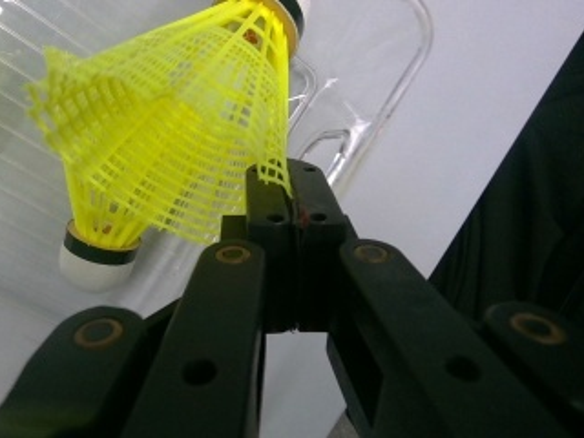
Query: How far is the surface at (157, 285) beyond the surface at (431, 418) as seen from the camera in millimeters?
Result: 119
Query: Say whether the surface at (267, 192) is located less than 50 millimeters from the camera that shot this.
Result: no
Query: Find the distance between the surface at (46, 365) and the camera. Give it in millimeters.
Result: 51
